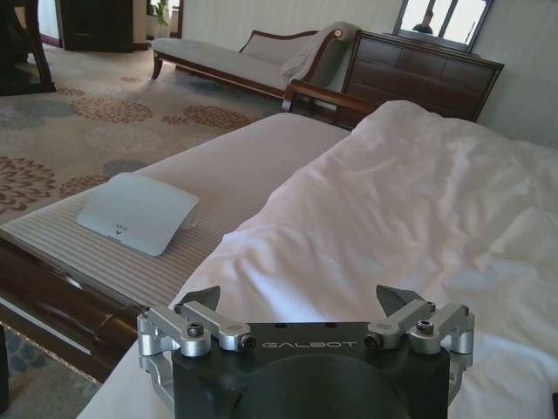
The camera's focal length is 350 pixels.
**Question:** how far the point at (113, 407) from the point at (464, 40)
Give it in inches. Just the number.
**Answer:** 138.5

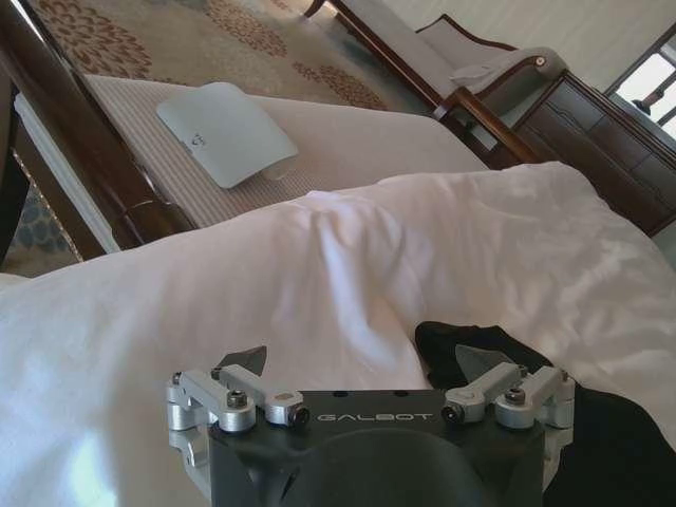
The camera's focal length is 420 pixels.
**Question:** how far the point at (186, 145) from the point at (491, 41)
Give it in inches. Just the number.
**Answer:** 127.6

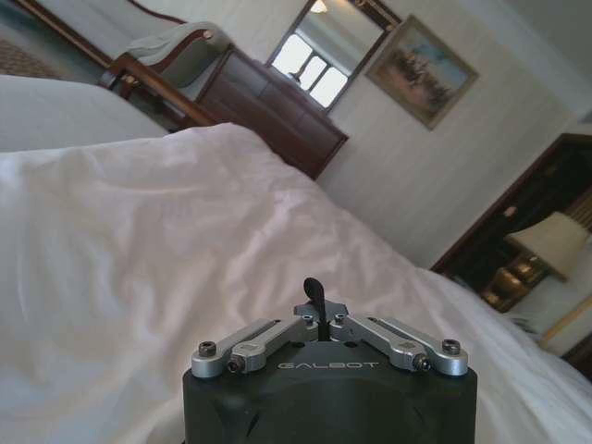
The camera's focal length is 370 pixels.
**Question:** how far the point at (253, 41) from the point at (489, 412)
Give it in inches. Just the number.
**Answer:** 122.2

